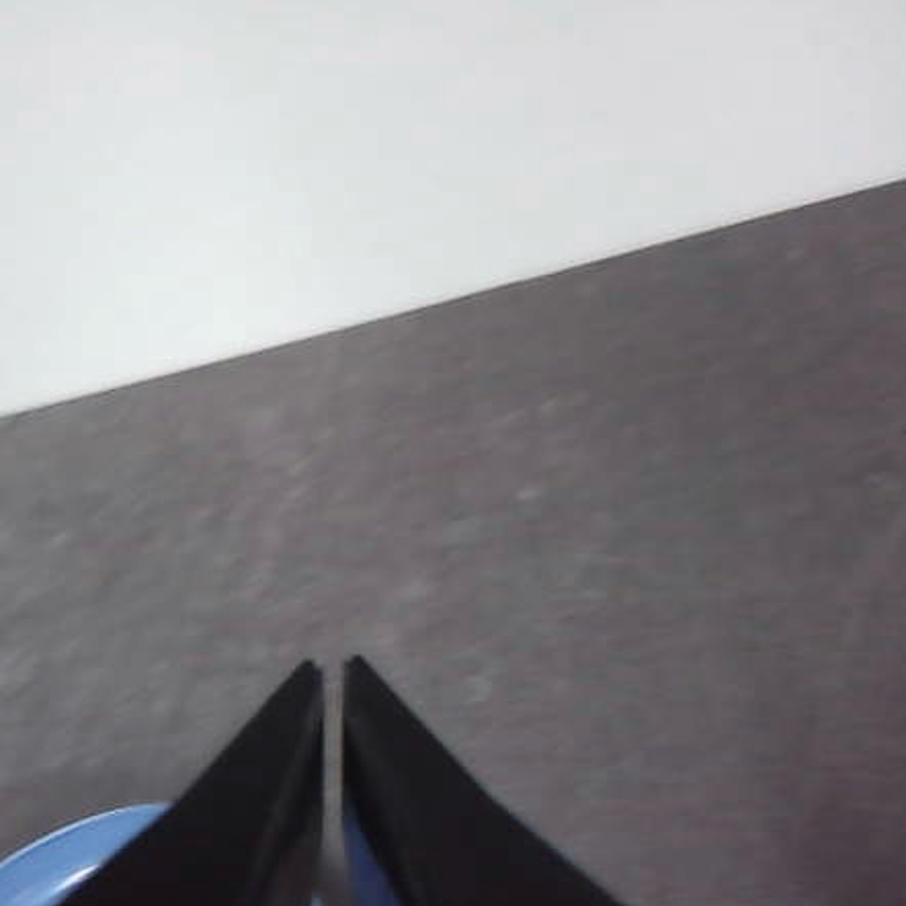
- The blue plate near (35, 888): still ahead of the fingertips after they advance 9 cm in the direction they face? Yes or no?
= Yes
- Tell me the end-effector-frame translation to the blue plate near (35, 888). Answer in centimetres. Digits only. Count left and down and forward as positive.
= [+12, +23, +20]
